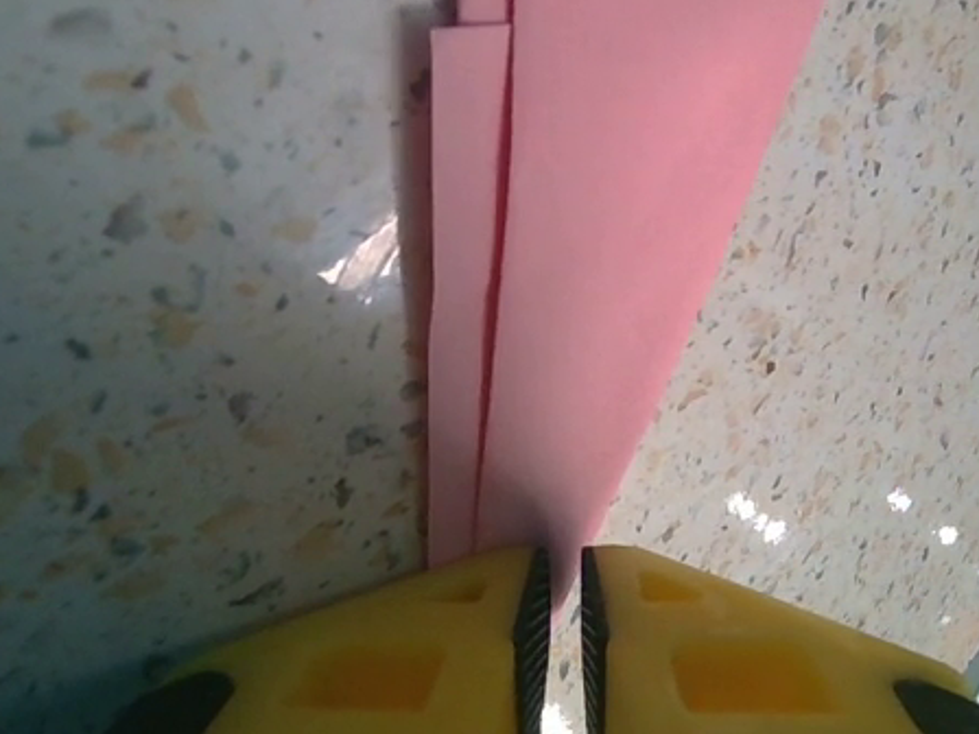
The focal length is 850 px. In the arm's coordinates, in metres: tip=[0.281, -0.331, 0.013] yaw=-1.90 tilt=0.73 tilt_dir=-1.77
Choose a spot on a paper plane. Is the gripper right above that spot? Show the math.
Paper plane: at (637, 79)
Going straight down, the gripper lands at: (557, 584)
Gap right in the image ≈ 0.008 m
Gap up in the image ≈ 0.054 m
Image right, in the arm's axes = (cos(yaw), sin(yaw)) = (cos(-1.90), sin(-1.90)) = (-0.323, -0.946)
Image up, in the arm's axes = (-sin(yaw), cos(yaw)) = (0.946, -0.323)
Move = gap right * image right + gap up * image up = 0.008 * (-0.323, -0.946) + 0.054 * (0.946, -0.323) = (0.048, -0.025) m
Target = tip + move = (0.281, -0.331) + (0.048, -0.025) = (0.329, -0.356) m
Length of the move = sqrt(0.048^2 + (-0.025)^2) = 0.054 m
Lined up (within 0.02 m)? 0.054 >= 0.02, so no
